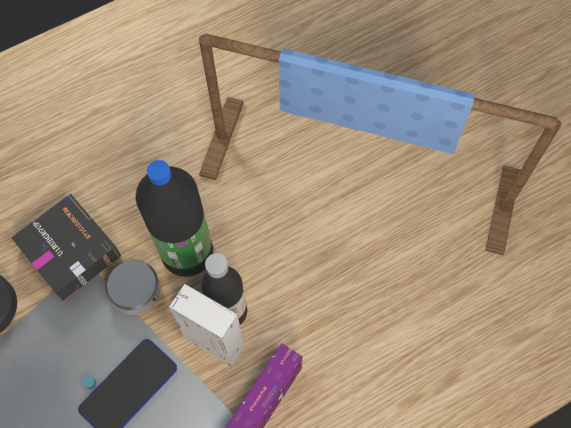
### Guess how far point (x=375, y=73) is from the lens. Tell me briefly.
Approximately 3.7 ft.

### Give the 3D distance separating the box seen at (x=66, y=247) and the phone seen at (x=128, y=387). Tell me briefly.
About 0.8 ft apart.

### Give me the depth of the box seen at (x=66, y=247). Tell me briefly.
4.3 ft, roughly.

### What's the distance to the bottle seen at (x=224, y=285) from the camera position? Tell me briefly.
It's roughly 3.8 ft from the lens.

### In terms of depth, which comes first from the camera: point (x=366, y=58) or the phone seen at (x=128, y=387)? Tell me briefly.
The phone seen at (x=128, y=387) is closest.

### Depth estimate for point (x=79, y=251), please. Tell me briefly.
I'd say 4.3 ft.

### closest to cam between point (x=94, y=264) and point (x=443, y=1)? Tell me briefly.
Going with point (x=94, y=264).

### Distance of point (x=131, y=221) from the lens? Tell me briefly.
4.5 ft.

